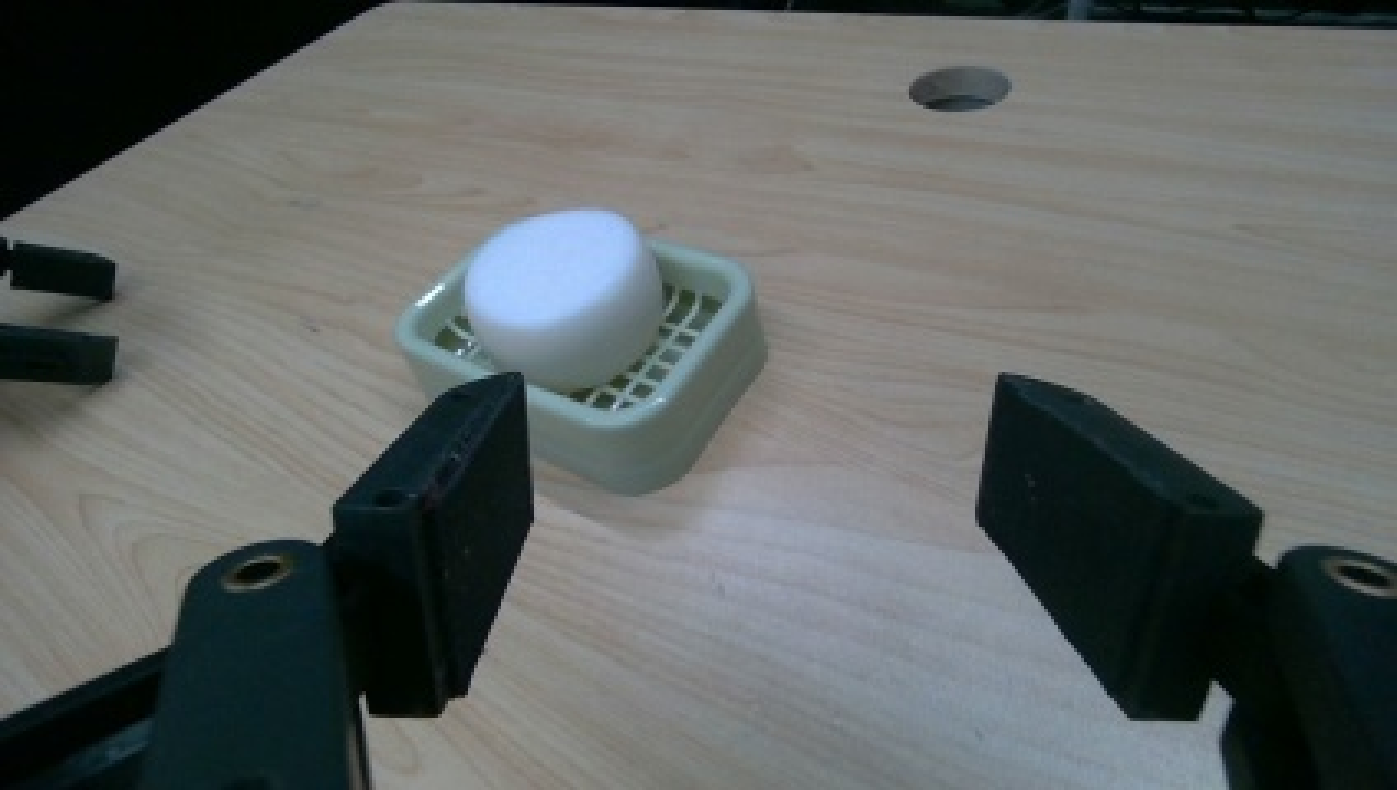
Q: how wide the round white soap bar is? Measure in cm. Number only.
A: 6.3
